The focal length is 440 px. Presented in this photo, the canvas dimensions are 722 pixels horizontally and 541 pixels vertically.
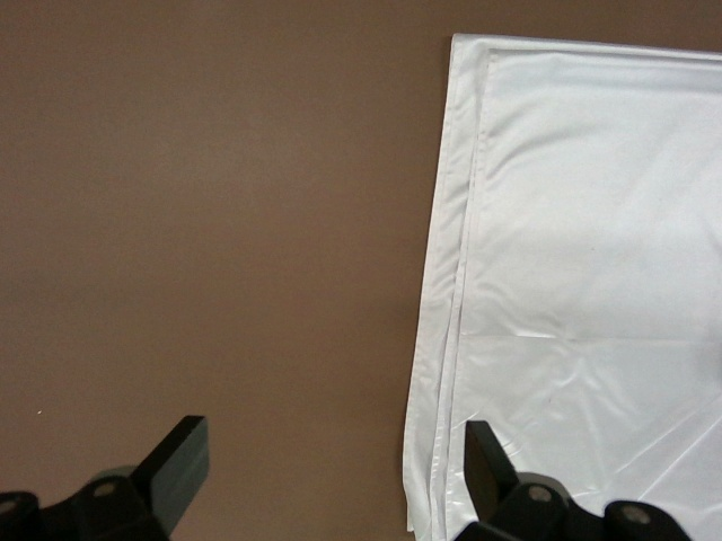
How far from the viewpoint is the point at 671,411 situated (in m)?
0.601

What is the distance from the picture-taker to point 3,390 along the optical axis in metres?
0.611

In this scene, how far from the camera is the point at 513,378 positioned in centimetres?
59.4

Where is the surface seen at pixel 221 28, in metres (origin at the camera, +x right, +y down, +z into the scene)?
(-0.172, -0.297, 0.521)

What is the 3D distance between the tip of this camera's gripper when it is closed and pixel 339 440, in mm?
485

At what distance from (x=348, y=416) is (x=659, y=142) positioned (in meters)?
0.534

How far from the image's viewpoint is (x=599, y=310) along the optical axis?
1.888 feet

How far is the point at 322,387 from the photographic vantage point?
60.2 cm

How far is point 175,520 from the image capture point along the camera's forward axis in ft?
0.417

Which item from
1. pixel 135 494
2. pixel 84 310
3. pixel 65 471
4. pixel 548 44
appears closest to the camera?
pixel 135 494

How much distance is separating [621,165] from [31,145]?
0.742 meters

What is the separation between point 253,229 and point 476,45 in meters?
0.352

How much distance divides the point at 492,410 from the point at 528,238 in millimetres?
241

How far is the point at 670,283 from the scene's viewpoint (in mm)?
567

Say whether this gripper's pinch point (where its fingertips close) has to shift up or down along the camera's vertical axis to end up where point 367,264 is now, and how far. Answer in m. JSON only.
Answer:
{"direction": "up", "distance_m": 0.077}

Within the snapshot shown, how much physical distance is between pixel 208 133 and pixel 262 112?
2.89 inches

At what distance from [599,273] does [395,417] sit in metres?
0.334

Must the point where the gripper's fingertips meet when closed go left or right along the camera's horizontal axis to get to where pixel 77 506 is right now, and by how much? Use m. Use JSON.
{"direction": "left", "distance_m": 0.057}

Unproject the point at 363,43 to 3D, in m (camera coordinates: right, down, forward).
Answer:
(-0.001, -0.278, 0.521)

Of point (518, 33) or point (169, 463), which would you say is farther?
point (518, 33)

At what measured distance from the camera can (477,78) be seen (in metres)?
0.521

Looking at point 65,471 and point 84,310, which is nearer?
point 84,310

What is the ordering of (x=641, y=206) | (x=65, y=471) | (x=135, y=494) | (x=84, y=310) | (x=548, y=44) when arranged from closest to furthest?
(x=135, y=494) < (x=548, y=44) < (x=641, y=206) < (x=84, y=310) < (x=65, y=471)

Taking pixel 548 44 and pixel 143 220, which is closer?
pixel 548 44

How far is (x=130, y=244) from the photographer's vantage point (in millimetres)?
570

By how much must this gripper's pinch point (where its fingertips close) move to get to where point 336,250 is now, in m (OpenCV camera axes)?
(-0.026, -0.094, 0.403)

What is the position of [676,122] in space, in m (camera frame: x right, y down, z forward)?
(0.381, -0.187, 0.529)
